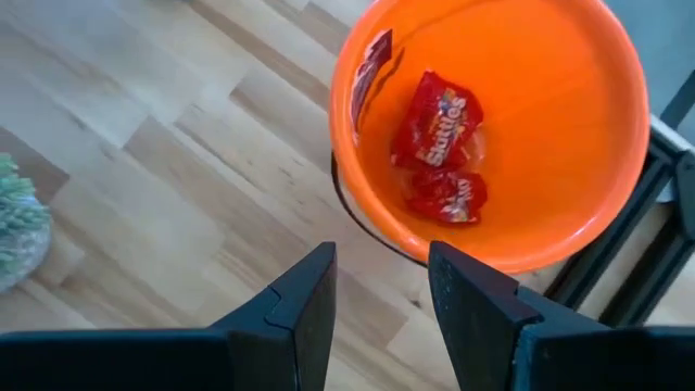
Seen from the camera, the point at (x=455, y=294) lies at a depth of 8.4 centimetres.
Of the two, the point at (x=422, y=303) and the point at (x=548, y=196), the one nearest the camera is the point at (x=548, y=196).
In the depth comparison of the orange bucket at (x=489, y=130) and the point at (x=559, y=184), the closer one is the point at (x=559, y=184).
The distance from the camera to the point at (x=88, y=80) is 30.0 centimetres.
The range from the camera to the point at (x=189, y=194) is 30.2 centimetres.
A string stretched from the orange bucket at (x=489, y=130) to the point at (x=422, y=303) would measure 16.0 centimetres.
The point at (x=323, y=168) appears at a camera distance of 30.9 centimetres.
